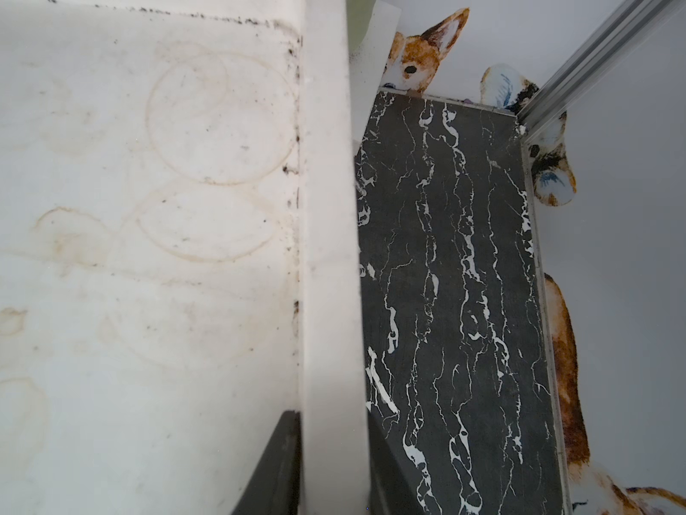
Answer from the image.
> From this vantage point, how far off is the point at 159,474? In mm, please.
I'd say 86 millimeters.
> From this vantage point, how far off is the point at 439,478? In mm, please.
I'd say 317 millimeters.
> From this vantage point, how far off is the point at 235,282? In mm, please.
I'd say 105 millimeters.
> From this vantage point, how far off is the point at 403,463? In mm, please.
I'd say 315 millimeters.
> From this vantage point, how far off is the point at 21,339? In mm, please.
I'd say 90 millimeters.
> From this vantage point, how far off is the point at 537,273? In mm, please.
I'd say 419 millimeters.
